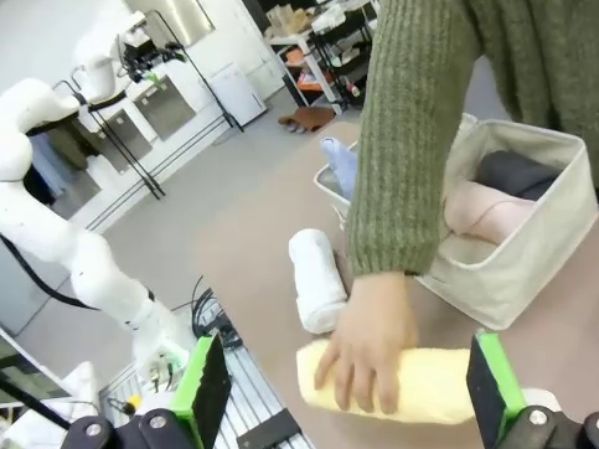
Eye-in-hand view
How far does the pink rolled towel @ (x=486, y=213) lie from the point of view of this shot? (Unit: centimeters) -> approx. 66.7 cm
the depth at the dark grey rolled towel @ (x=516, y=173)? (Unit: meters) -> approx. 0.670 m
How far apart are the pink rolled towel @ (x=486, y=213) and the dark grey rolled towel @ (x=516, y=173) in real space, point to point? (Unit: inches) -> approx. 3.5 in
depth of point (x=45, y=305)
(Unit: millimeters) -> approx. 4000 mm
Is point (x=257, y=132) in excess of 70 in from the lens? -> yes
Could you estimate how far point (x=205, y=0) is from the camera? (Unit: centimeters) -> approx. 405.1 cm
